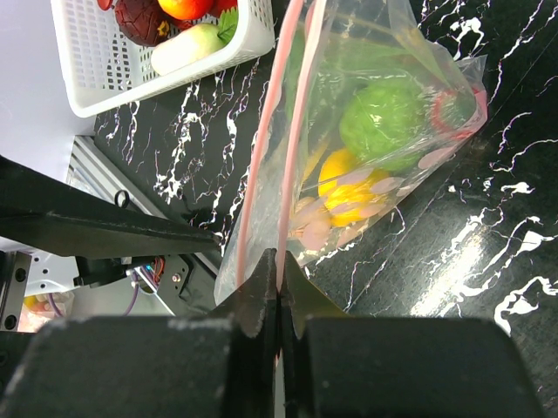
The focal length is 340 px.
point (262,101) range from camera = 43.7 centimeters
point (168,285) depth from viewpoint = 58.9 centimeters
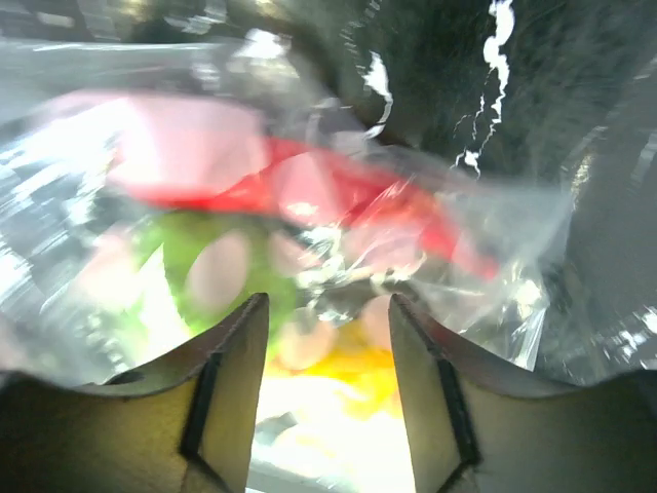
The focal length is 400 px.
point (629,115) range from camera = 12.8 centimeters
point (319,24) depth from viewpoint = 13.1 centimeters
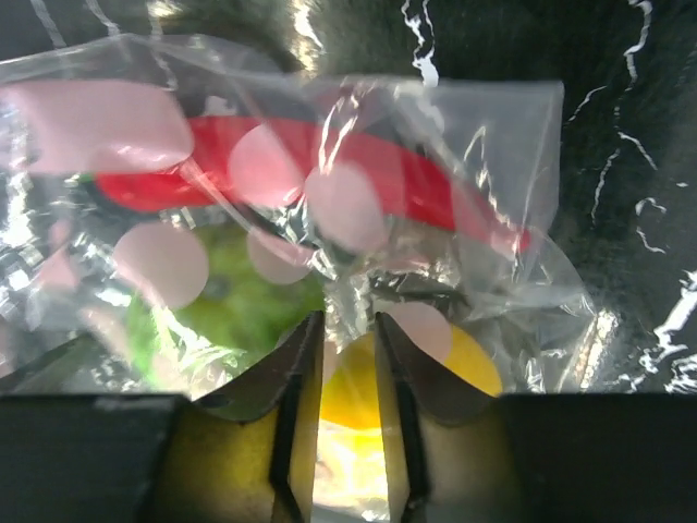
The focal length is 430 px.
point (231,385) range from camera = 8.5 centimeters
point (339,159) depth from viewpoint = 14.4 centimeters
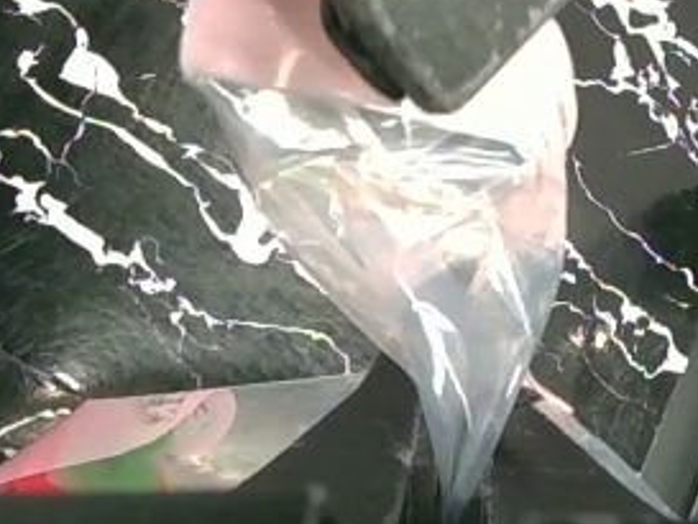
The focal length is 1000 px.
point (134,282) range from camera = 33.3 centimeters
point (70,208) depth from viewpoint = 33.0 centimeters
